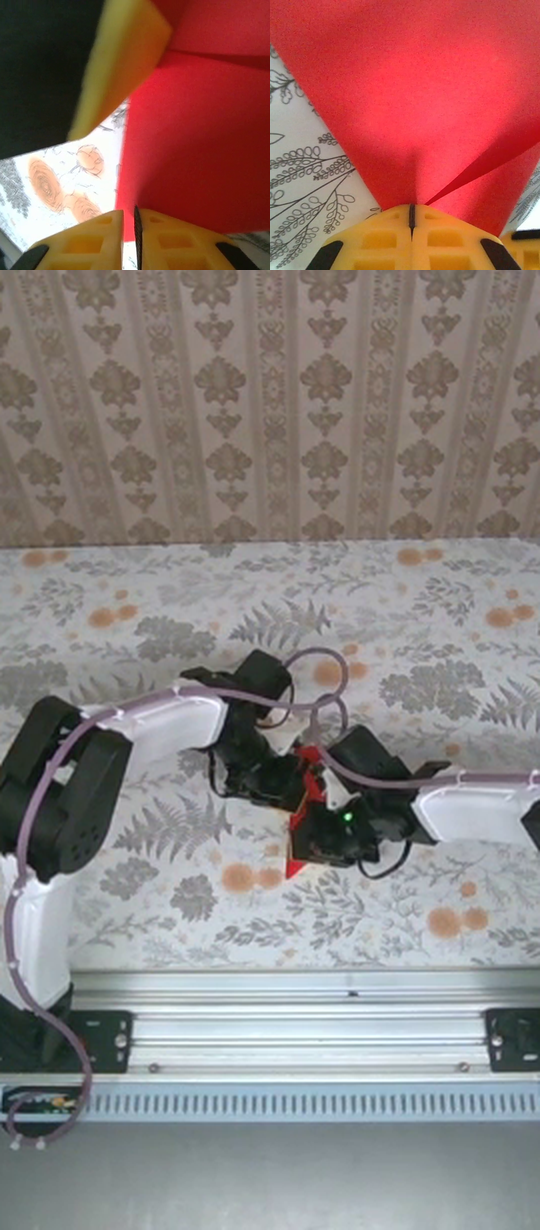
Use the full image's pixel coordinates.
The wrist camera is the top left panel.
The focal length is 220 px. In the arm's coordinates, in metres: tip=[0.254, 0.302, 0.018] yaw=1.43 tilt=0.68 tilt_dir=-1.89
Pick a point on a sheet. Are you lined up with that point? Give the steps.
Sheet: at (216, 146)
Going straight down, the gripper lands at: (136, 213)
Offset right in the picture ≈ 0.030 m
Offset up in the picture ≈ 0.038 m
Picture right, in the arm's axes = (cos(yaw), sin(yaw)) = (cos(1.43), sin(1.43)) = (0.140, 0.990)
Picture up, in the arm's axes = (-sin(yaw), cos(yaw)) = (-0.990, 0.140)
Move = offset right · picture right + offset up · picture up = 0.030 · (0.140, 0.990) + 0.038 · (-0.990, 0.140) = (-0.033, 0.035) m
New position = tip + move = (0.254, 0.302) + (-0.033, 0.035) = (0.221, 0.337) m
Length of the move = √((-0.033)² + 0.035²) = 0.048 m
Lined up (within 0.02 m)? 0.048 ≥ 0.02, so no
